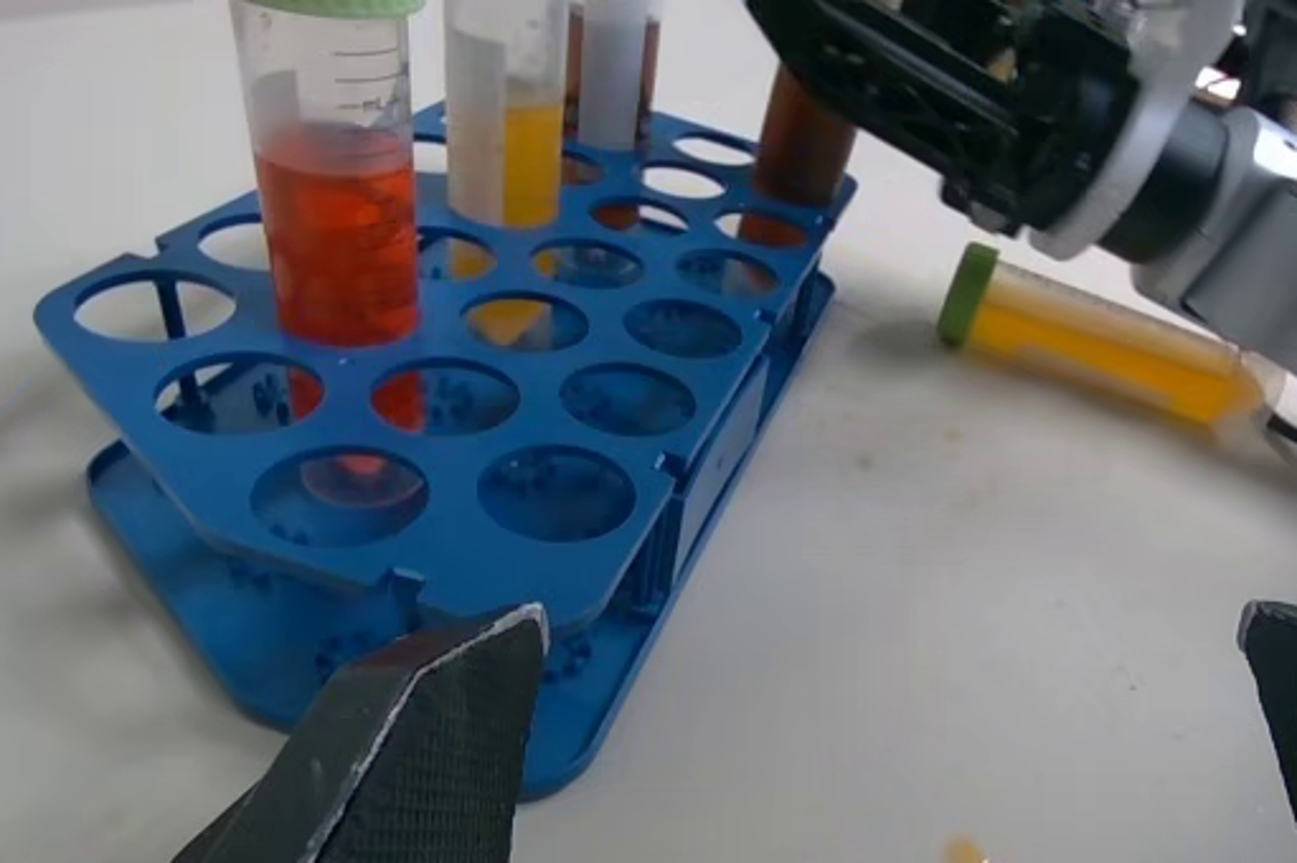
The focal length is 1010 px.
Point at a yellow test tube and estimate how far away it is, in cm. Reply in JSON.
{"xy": [1008, 313], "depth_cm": 34.3}
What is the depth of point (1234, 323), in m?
0.31
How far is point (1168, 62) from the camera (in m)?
0.26
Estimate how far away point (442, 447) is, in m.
0.18
